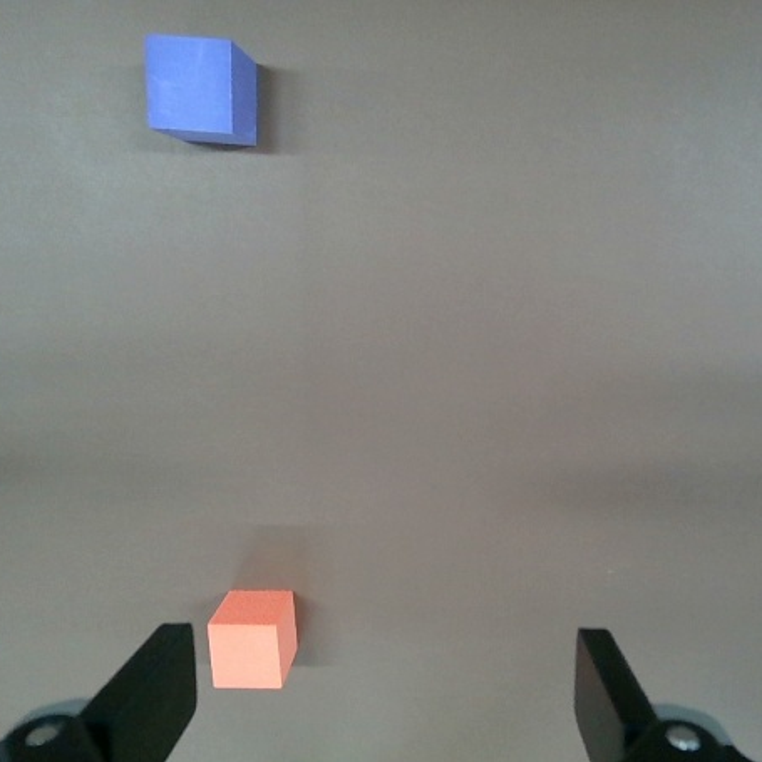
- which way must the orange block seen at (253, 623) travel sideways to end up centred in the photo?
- right
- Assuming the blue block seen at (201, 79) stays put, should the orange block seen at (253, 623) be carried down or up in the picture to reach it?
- up
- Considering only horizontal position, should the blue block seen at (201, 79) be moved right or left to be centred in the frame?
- right
